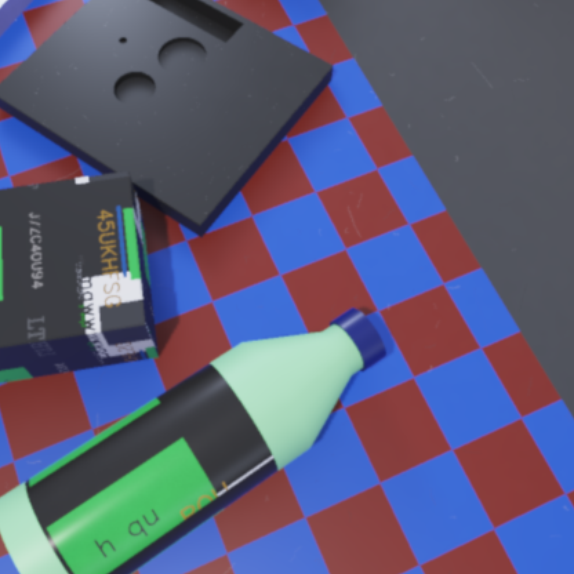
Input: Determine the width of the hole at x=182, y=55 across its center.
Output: 31 millimetres
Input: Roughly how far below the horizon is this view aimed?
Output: 67°
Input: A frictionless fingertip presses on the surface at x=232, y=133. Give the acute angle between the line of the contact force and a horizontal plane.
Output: 90°
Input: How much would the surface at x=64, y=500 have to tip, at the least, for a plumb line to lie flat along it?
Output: 77°
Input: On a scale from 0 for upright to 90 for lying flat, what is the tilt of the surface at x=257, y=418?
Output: 70°
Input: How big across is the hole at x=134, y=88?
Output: 26 millimetres
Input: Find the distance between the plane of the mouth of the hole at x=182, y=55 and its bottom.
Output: 4 millimetres
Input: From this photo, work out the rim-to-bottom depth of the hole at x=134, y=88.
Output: 6 millimetres
